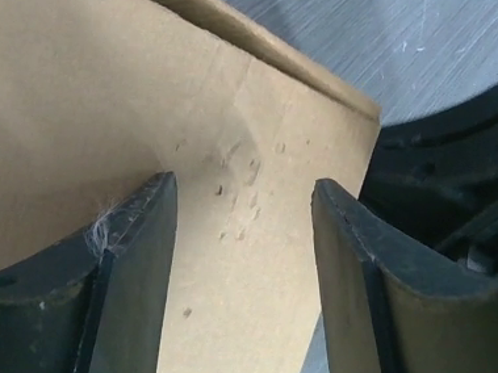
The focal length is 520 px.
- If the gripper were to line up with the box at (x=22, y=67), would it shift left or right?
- left
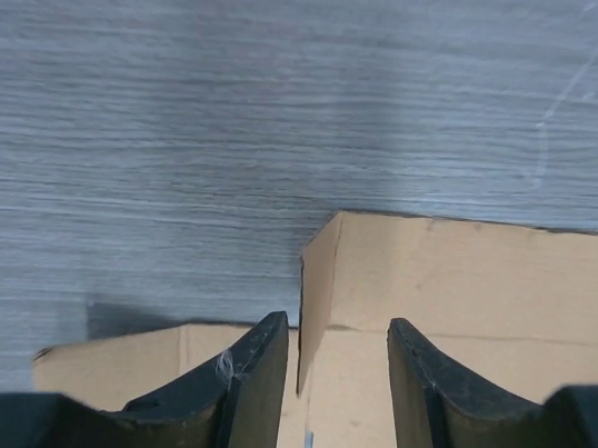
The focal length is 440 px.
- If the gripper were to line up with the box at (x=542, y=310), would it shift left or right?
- right
